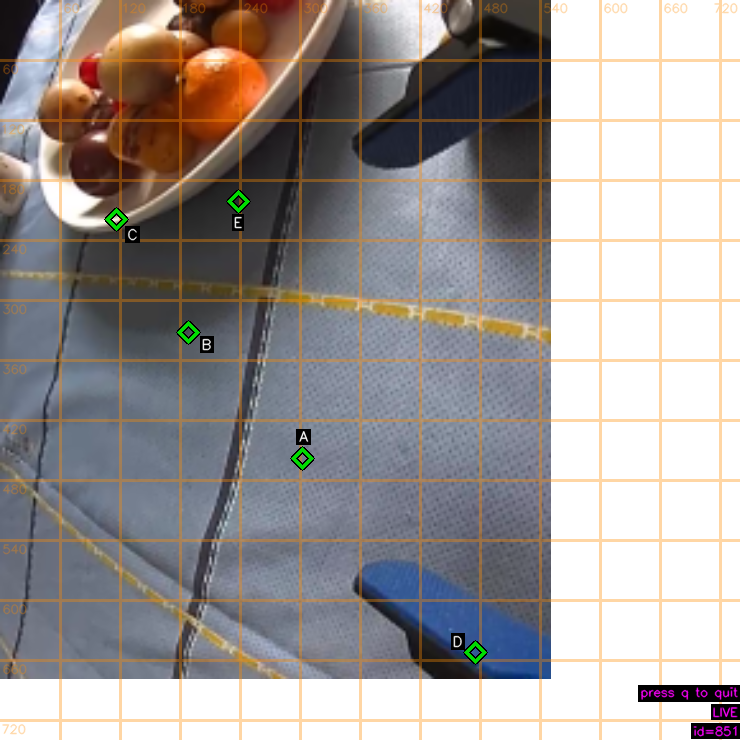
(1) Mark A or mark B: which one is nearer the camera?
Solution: mark A
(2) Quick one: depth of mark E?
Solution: approx. 22.3 cm
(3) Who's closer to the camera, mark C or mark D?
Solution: mark D
